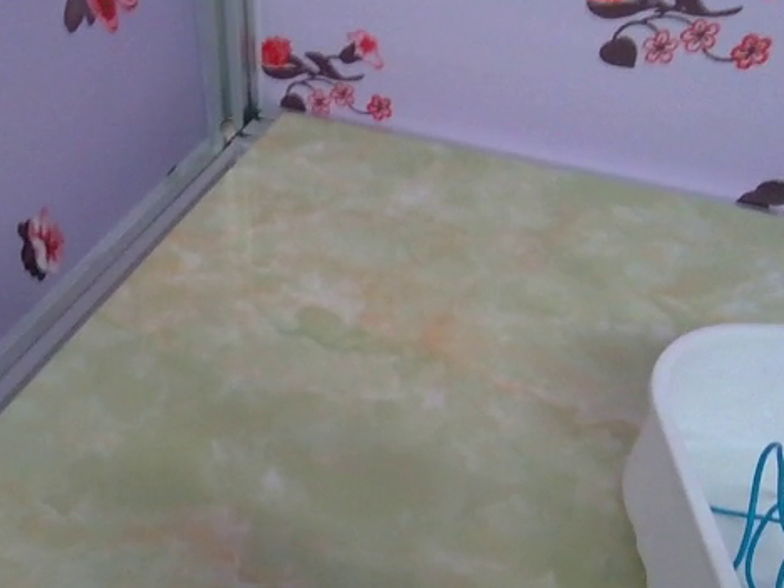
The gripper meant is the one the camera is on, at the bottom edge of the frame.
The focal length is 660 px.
### How far forward is the white bin seen at (707,431), measured from the fingertips along where the gripper points?
A: 17 cm
B: 12 cm
C: 8 cm
D: 24 cm
A: 17 cm

### Find the left/right offset of the white bin seen at (707,431) relative to the tips of the gripper.
A: 17 cm to the left
B: 17 cm to the right
B: 17 cm to the right

